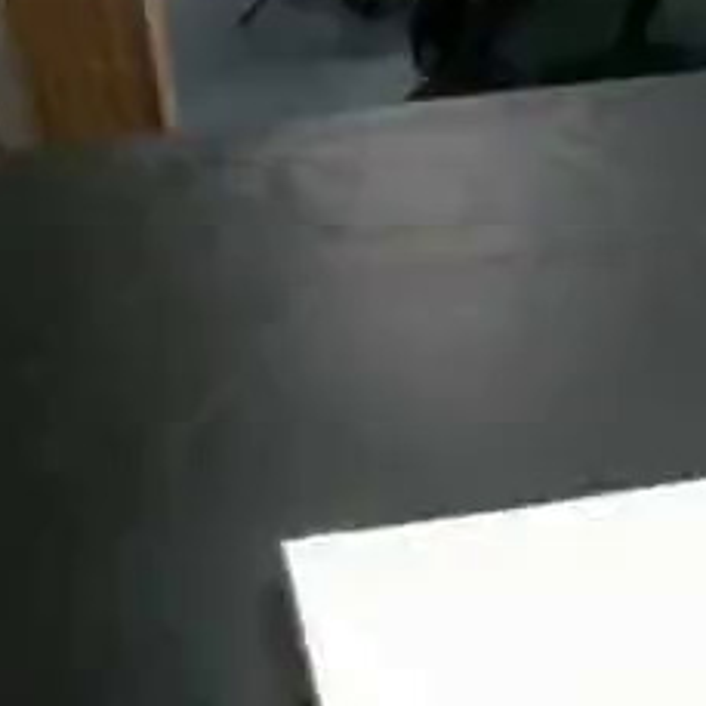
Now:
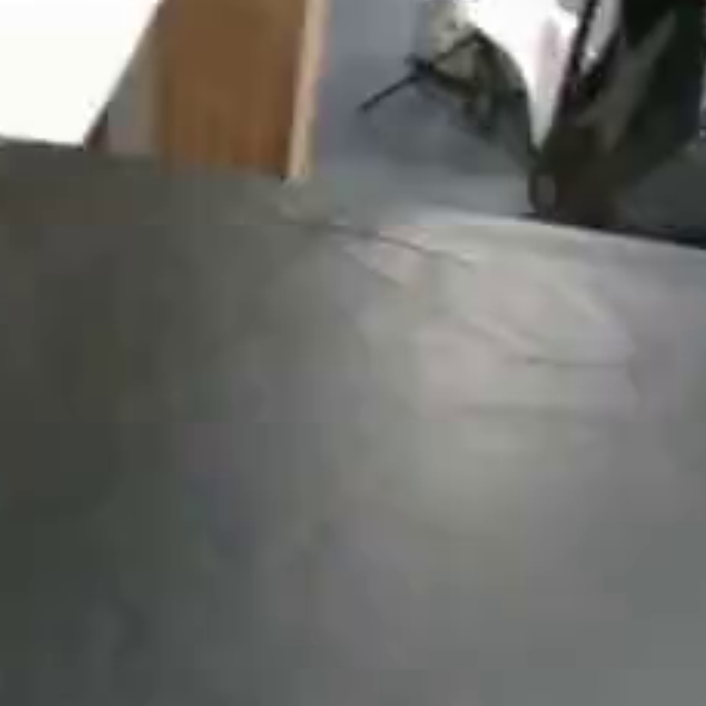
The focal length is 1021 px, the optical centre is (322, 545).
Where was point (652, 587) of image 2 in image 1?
[506, 403]
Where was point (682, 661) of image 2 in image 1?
[537, 456]
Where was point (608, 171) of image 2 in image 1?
[484, 23]
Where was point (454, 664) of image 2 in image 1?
[347, 506]
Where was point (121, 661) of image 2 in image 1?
[78, 572]
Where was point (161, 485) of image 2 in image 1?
[82, 428]
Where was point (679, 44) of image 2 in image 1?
out of view
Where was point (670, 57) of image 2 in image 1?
out of view
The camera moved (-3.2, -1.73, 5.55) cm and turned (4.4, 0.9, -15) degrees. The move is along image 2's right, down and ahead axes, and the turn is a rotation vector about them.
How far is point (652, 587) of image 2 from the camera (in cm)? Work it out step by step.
Match in image 1: (506, 403)
Lens distortion: small
With the camera's turn undone = (506, 403) rotated by (-4.4, -0.9, 15) degrees = (509, 531)
Shift in x = 509 − 652 = -143 px
Pixels from centre = 509 − 322 = 187 px
Depth = (focal length × move right − pixels from centre × move ahead) / shift = (1021 × (-3.2) − 187 × 5.55) / (-143) = (-3267.2 − 1037.85) / (-143) = -4305.05 / (-143) = 30.1 cm
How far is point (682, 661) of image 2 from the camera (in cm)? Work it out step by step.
Match in image 1: (537, 456)
Lens distortion: small
With the camera's turn undone = (537, 456) rotated by (-4.4, -0.9, 15) degrees = (526, 590)
Shift in x = 526 − 682 = -156 px
Pixels from centre = 526 − 322 = 204 px
Depth = (focal length × move right − pixels from centre × move ahead) / shift = (1021 × (-3.2) − 204 × 5.55) / (-156) = (-3267.2 − 1132.2) / (-156) = -4399.4 / (-156) = 28.2 cm
